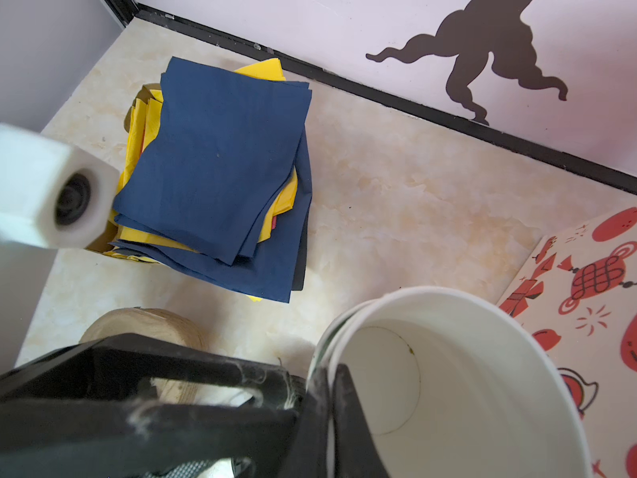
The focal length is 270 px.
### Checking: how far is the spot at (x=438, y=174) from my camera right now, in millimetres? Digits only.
342

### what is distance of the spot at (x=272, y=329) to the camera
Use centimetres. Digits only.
31.5

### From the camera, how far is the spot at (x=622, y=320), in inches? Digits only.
5.8

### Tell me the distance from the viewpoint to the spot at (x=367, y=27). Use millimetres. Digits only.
339

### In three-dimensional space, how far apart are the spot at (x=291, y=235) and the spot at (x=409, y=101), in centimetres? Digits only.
28.2

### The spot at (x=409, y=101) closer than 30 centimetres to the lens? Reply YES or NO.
NO

